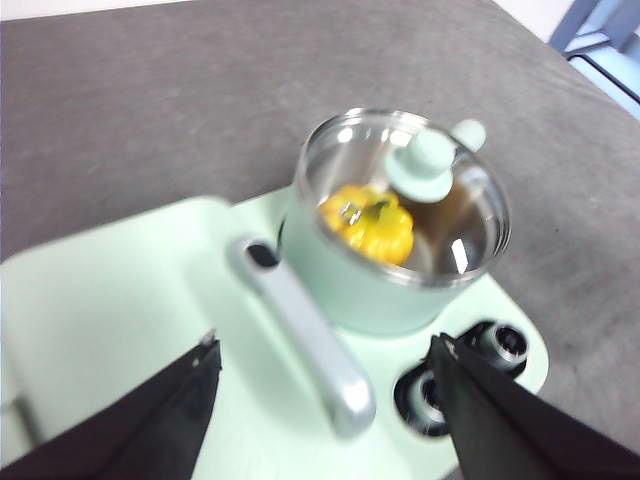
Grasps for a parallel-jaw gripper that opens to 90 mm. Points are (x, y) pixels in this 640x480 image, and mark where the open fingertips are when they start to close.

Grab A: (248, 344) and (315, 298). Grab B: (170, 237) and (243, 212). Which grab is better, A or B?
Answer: A

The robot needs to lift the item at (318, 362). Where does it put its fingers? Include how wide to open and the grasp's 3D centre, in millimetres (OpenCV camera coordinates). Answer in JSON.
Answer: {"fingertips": [[263, 383], [356, 342]], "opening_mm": 65, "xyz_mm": [-9, 75, 279]}

